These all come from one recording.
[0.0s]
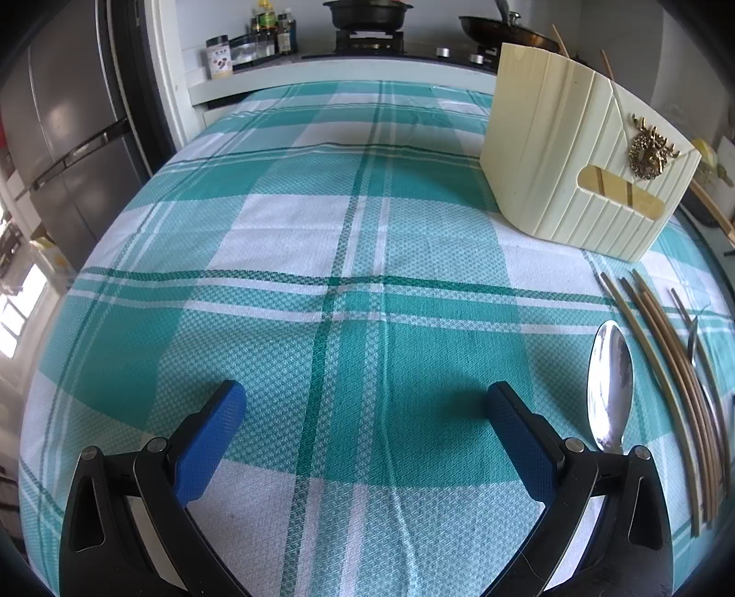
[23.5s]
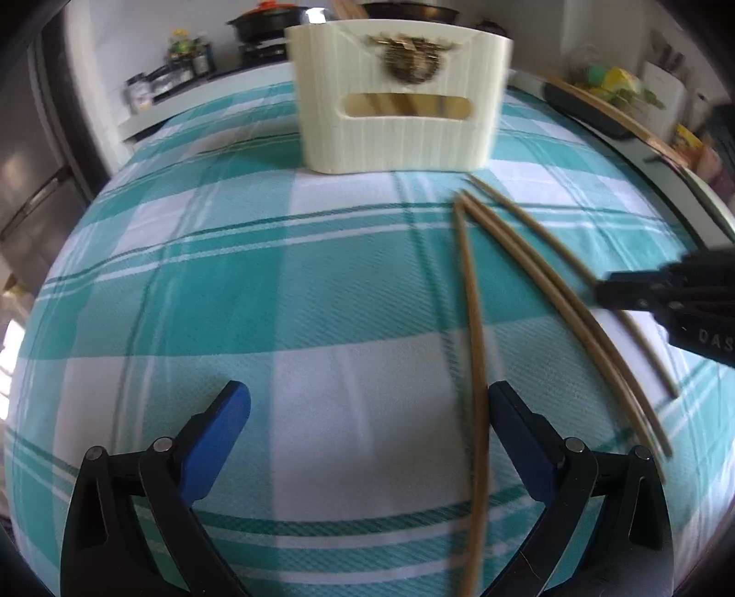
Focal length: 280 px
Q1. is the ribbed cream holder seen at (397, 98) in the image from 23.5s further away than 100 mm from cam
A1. yes

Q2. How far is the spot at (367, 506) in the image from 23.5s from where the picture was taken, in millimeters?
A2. 87

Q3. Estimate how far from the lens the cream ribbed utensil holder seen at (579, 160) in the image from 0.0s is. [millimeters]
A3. 116

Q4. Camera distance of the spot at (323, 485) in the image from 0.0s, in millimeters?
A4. 90

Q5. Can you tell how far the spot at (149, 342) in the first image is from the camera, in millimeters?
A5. 122

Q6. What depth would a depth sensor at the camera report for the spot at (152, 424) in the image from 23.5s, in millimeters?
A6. 102

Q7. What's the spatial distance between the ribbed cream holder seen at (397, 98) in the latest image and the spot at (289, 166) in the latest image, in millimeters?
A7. 114

